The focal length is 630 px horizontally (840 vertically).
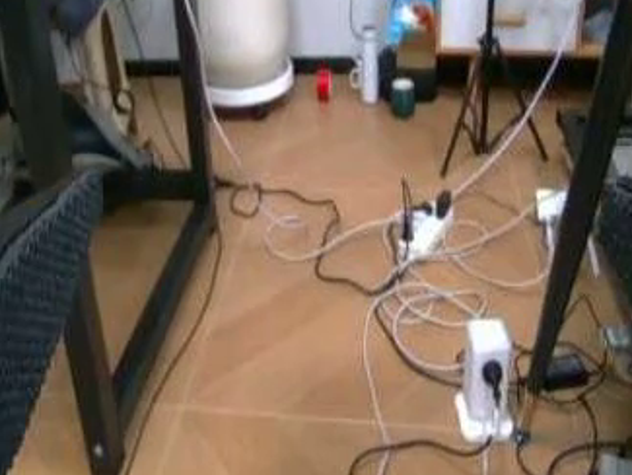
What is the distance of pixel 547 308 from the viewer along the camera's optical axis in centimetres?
107.2

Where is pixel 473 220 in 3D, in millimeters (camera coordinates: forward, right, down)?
(1758, 440, -37)

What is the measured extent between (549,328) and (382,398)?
0.364 metres

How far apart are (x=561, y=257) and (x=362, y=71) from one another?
149.0 centimetres

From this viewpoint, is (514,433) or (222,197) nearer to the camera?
(514,433)

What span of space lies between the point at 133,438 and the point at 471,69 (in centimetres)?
157.8

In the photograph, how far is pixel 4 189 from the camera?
1.718 m

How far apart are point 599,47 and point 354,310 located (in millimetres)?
1273

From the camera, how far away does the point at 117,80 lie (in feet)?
7.056

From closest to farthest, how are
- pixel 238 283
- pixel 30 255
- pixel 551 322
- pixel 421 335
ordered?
pixel 30 255 → pixel 551 322 → pixel 421 335 → pixel 238 283

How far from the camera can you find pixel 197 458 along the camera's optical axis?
1.215 meters

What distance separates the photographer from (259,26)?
2.221 m

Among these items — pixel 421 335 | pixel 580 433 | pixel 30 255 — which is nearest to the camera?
pixel 30 255

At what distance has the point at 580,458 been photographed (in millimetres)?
1173

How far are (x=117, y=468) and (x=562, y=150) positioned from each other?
5.054ft

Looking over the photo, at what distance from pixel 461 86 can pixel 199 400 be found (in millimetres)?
1562

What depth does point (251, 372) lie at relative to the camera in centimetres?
137.8

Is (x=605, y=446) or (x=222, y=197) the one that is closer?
(x=605, y=446)

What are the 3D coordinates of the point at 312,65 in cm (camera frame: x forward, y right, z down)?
(264.9, -1.2, -55.0)

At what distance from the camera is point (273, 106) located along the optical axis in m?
2.424

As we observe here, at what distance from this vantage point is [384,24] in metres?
2.549

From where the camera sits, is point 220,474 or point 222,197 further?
point 222,197

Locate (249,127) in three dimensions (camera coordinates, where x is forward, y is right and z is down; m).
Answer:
(2.294, -0.238, -0.304)
